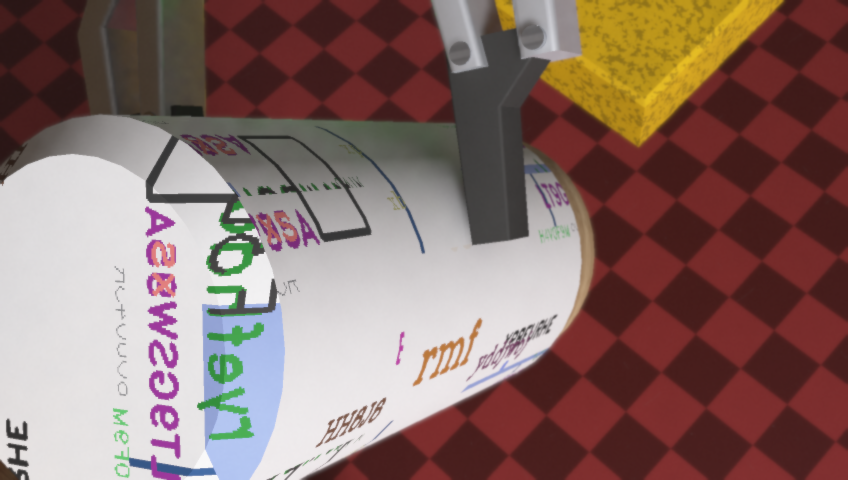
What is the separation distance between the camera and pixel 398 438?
1148 mm

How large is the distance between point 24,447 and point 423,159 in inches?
3.61

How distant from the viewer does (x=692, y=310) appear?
46.62 inches

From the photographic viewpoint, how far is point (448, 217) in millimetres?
212

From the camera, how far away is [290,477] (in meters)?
0.181

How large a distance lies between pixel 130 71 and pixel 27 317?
10.0 cm

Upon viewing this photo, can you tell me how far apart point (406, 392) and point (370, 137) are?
5.0 cm

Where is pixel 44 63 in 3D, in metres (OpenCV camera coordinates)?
(-0.489, -0.228, 1.417)

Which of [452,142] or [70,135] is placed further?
[452,142]

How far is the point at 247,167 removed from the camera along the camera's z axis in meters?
0.168

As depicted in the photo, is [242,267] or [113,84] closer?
[242,267]

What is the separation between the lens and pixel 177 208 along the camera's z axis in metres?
0.158

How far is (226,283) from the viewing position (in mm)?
156

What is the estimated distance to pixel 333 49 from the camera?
138.7 centimetres

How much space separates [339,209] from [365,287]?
14 mm

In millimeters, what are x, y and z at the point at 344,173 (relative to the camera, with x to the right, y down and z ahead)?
(-14, -11, 190)

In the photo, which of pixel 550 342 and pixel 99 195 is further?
pixel 550 342
